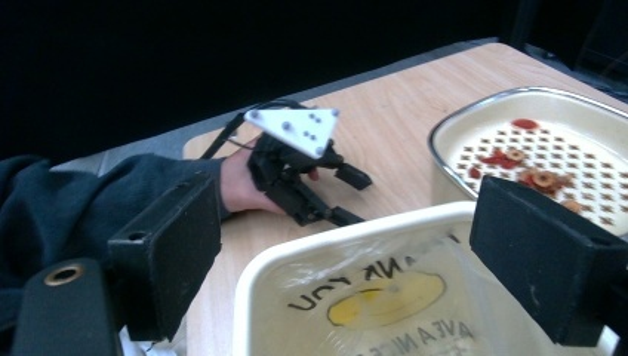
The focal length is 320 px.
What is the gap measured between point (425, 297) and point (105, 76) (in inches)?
45.86

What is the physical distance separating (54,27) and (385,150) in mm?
1020

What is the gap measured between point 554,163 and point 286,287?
22.5 cm

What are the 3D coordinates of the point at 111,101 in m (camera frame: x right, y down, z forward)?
(-0.683, -0.258, 1.085)

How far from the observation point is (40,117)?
1.030 meters

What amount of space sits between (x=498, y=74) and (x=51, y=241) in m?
0.639

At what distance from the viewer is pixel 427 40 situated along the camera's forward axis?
1.422 metres

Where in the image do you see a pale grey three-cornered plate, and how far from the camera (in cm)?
(294, 129), 27.1 cm

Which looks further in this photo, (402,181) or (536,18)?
(536,18)

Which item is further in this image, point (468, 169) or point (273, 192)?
point (273, 192)

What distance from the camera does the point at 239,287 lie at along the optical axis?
0.184 meters

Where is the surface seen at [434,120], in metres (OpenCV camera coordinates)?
(0.178, -0.083, 0.471)

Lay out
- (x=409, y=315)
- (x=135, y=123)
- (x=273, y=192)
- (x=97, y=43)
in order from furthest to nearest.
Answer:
(x=135, y=123), (x=97, y=43), (x=273, y=192), (x=409, y=315)

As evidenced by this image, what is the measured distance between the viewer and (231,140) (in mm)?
516

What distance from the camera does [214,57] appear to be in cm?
111.9

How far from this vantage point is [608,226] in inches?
8.13

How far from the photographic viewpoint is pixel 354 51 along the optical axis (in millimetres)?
1312

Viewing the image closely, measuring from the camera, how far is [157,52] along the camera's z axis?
3.423 feet
